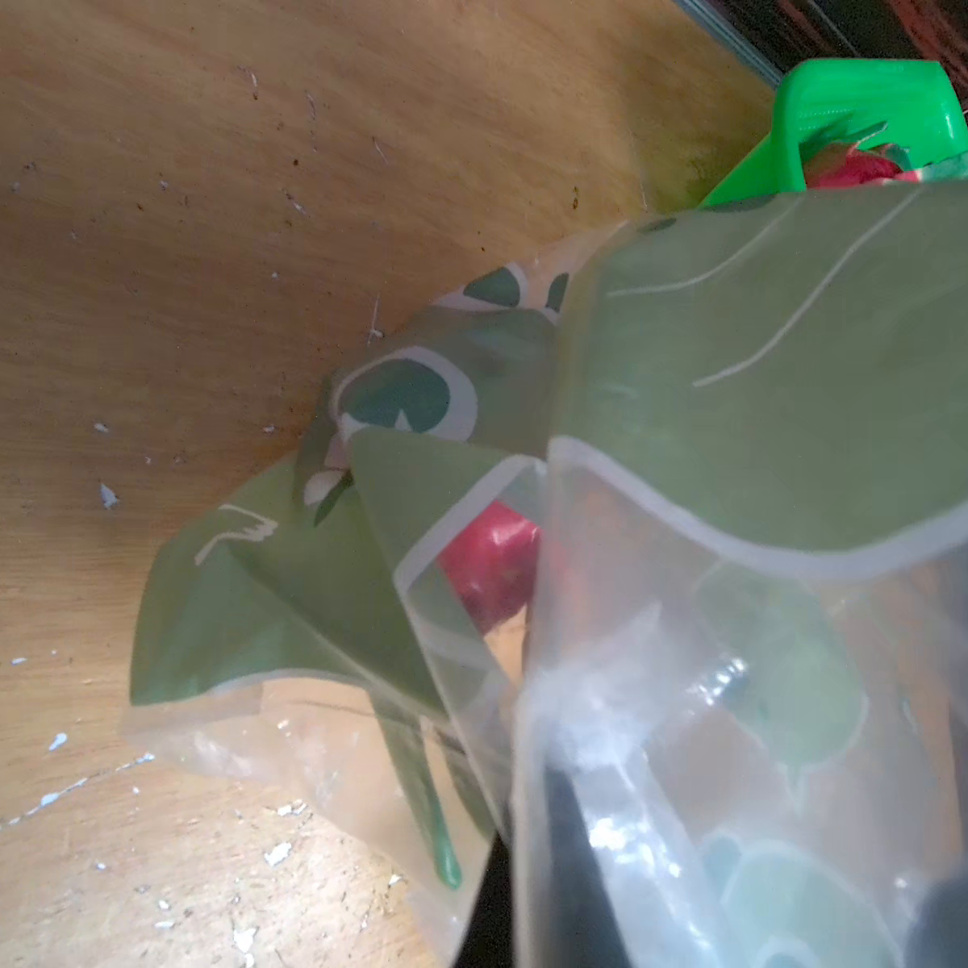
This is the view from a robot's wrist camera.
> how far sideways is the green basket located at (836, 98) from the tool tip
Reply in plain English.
About 193 mm to the right, I think.
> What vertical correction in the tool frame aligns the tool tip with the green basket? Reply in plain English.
Estimate: 140 mm up.
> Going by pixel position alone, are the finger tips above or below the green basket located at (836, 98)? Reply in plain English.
The finger tips appear below the green basket located at (836, 98) in the 2D image.
